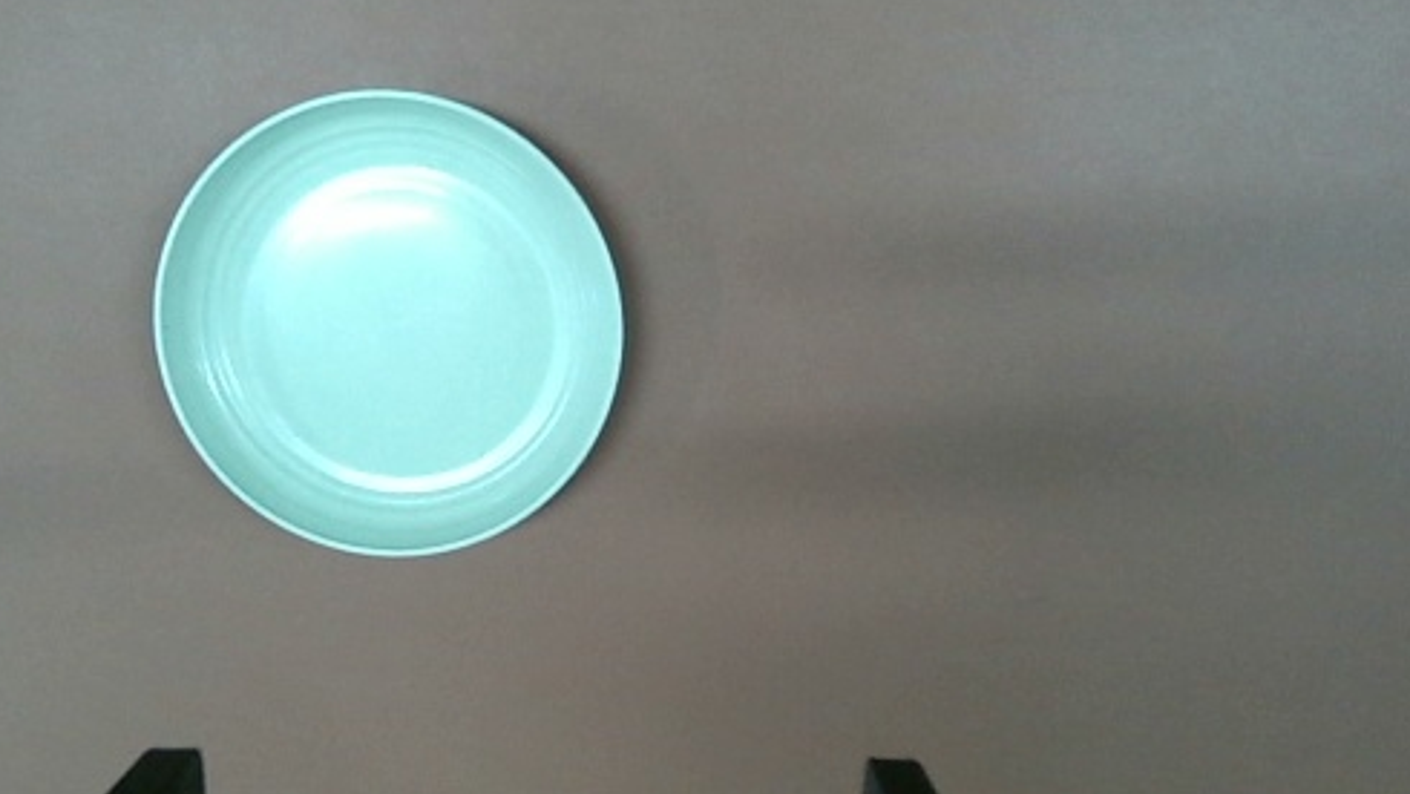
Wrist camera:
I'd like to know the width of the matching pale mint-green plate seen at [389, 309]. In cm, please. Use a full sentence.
The true width of the matching pale mint-green plate seen at [389, 309] is 19.7 cm.
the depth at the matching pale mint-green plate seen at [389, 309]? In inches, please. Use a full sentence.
The z-distance from the camera to the matching pale mint-green plate seen at [389, 309] is 19.3 in.
